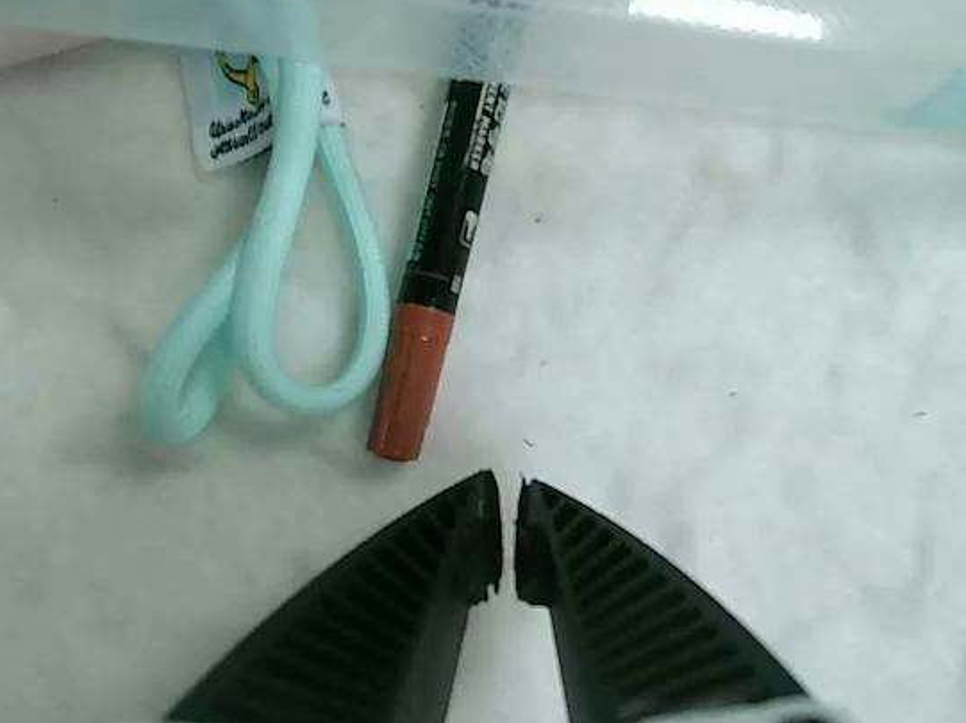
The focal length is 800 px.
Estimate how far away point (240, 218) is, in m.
0.153
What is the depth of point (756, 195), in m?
0.173
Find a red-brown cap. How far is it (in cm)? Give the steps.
Location: (409, 388)
Endpoints: (390, 459), (427, 307)
Apparent size = √((427 − 390)² + (459 − 307)²) = 156 px
Real size ≈ 2.9 cm
Depth = focal length × real size ÷ apparent size = 800 × 2.9 ÷ 156 = 14.9 cm
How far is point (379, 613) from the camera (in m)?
0.104
